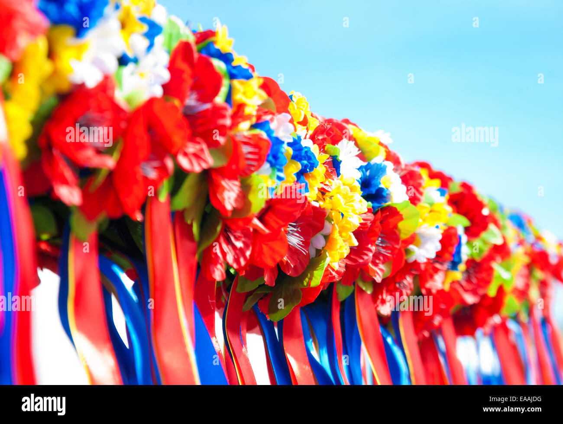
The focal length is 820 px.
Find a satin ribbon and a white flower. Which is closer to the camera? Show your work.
Satin ribbon: at (166, 299), depth ~ 53.8 cm
White flower: at (99, 53), depth ~ 46.1 cm
Comparison: 46.1 < 53.8
Answer: white flower
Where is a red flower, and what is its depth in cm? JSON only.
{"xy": [197, 105], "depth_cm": 52.7}
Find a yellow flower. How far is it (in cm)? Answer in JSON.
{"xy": [62, 57], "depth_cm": 44.5}
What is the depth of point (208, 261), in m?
0.57
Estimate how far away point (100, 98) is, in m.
0.46
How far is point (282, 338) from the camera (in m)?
0.70
